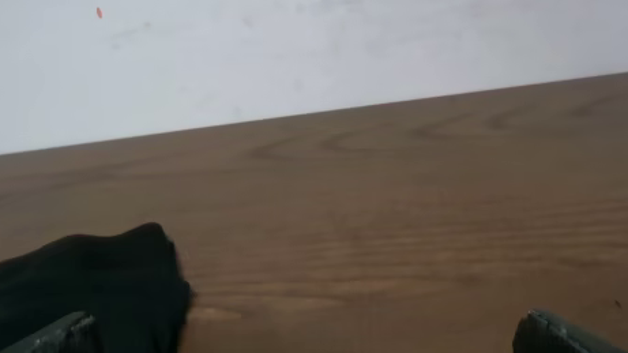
How far to go forward till I'm level with the dark fabric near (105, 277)? (Unit: cm) Digits only.
17.9

Left/right offset of the dark fabric with respect to the end effector? (Unit: cm) Digits only. Use signs: + is left.
+14.5

